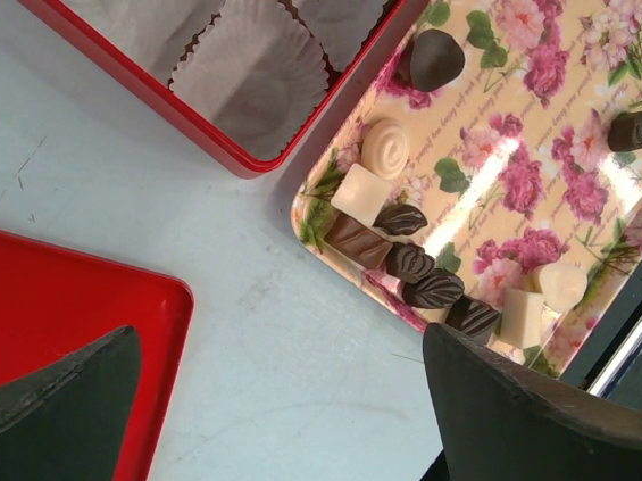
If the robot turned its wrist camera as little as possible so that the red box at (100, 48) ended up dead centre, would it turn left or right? left
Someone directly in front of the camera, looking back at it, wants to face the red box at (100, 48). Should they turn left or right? right
